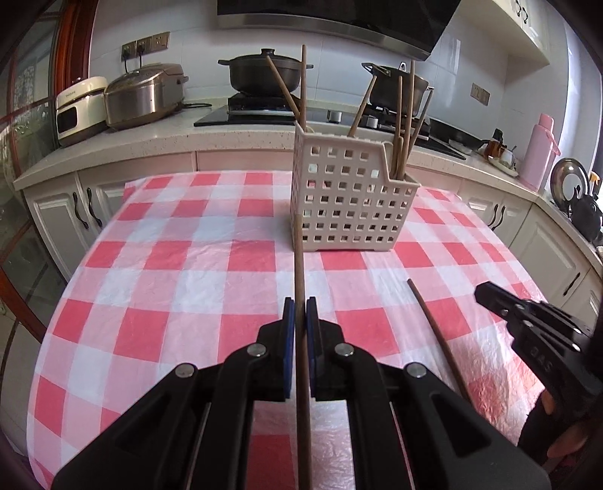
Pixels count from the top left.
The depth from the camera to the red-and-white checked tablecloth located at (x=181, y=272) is 24.6 centimeters.
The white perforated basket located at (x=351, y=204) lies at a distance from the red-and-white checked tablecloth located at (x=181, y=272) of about 21.0 centimeters.
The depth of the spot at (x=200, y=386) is 6.4 centimeters.
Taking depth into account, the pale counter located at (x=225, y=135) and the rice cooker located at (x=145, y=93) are 40.0 centimeters apart.
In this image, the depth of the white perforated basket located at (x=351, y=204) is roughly 25.5 centimeters.
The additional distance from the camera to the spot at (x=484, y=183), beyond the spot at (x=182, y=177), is 10.2 centimeters.
